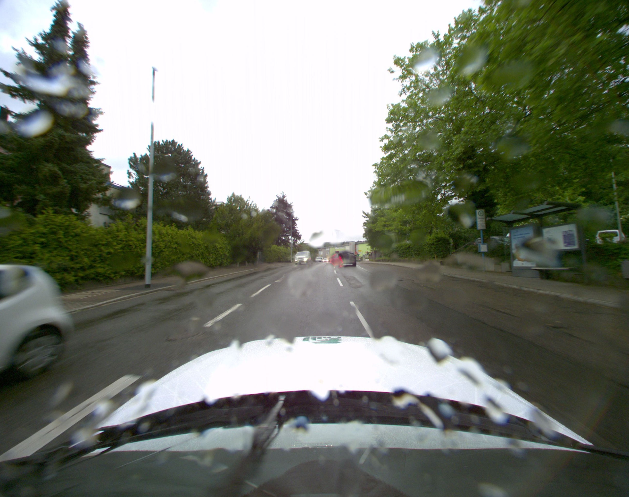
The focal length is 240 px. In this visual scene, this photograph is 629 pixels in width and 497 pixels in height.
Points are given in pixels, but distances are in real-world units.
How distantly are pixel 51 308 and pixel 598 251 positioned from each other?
15.2 metres

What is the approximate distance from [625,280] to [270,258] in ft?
117

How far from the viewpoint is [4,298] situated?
107 inches

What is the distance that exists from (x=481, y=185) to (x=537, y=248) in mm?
5745

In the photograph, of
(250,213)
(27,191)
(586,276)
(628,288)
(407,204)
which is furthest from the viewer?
(250,213)

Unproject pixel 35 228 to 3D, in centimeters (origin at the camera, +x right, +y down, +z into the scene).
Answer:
(-1013, -66, 842)

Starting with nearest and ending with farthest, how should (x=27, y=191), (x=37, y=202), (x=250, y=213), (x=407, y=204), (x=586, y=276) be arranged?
(x=586, y=276), (x=27, y=191), (x=37, y=202), (x=407, y=204), (x=250, y=213)

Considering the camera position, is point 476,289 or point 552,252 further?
point 552,252

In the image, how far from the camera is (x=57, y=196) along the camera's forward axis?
363 inches

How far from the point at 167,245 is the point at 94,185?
15.9ft

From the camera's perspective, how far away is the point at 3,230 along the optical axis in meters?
7.33

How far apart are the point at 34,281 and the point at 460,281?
13117 mm

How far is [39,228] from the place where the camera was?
27.8ft

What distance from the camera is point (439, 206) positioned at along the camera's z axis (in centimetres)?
1935

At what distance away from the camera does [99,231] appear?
10.6 meters

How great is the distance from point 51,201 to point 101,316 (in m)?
10.3

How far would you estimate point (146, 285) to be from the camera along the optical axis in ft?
34.3

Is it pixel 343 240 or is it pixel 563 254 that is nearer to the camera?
pixel 563 254

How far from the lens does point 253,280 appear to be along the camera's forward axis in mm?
12712

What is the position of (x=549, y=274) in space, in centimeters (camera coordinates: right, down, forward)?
(969, 112, 989)

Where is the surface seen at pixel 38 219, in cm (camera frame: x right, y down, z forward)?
(-1064, -104, 893)

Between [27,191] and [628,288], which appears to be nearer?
[628,288]

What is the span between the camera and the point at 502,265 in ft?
40.9
